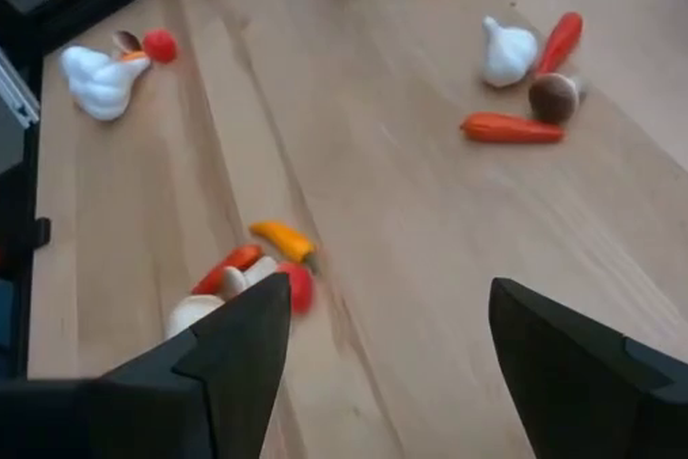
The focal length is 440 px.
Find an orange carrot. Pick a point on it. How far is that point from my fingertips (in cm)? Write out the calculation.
Where the fingertips would meet: at (394, 291), depth ≈ 10.9 cm
Orange carrot: at (489, 126), depth ≈ 25.6 cm
Ahead = object depth - fingertip depth = 25.6 - 10.9 = 14.7 cm
Right of the fingertips ≈ 6.9 cm
Down from the fingertips ≈ -7.0 cm
Distance = √(ahead² + right² + down²) = √(14.7² + 6.9² + (-7.0)²) = 17.7 cm
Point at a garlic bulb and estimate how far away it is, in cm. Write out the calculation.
Position in the image: (512, 45)
Edges: (510, 27), (510, 84)
Apparent span = 84 - 27 = 57 px
Actual span ≈ 3.3 cm
Depth = focal length × actual span / apparent span = 440 × 3.3 / 57 = 25.5 cm
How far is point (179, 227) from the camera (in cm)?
31.7
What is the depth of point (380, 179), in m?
0.28
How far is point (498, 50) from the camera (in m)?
0.26
